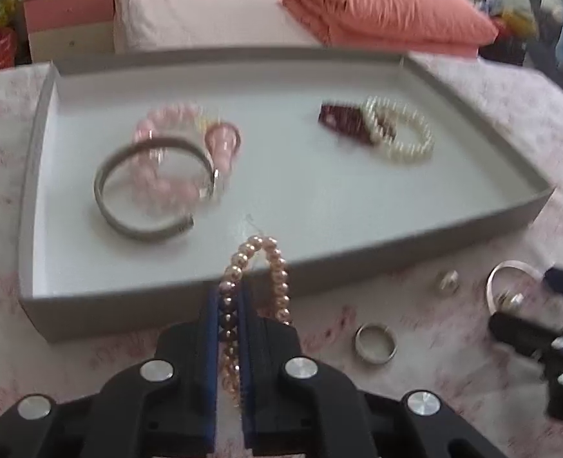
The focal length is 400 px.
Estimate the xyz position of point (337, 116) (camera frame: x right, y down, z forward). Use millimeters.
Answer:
(44, -85, 291)

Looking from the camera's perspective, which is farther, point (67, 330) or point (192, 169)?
point (192, 169)

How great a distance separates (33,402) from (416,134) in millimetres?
316

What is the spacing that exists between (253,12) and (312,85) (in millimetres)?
1185

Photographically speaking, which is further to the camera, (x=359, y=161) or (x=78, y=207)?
(x=359, y=161)

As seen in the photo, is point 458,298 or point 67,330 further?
point 458,298

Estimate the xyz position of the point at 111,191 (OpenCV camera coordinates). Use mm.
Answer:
(-95, -20, 207)

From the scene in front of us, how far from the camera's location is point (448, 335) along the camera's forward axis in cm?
18.7

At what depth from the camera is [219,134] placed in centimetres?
24.0

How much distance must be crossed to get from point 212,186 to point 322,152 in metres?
0.089

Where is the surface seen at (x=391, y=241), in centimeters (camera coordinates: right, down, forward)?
(5.0, 0.6, 17.3)

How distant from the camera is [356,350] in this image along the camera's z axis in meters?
0.173

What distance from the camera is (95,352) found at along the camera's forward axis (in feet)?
0.487

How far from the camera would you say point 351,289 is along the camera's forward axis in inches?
7.74

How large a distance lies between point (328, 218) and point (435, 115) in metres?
0.184

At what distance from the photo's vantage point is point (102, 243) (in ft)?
0.601

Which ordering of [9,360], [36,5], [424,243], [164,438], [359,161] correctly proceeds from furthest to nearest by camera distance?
[36,5] > [359,161] > [424,243] > [9,360] > [164,438]

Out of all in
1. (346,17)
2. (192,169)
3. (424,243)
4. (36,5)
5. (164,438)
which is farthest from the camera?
(36,5)

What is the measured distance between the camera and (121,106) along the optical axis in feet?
0.863

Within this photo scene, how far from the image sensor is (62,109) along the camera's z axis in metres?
0.247

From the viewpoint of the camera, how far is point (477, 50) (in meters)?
1.278

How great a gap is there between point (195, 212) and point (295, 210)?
0.185ft

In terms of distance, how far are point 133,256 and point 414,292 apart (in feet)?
0.479
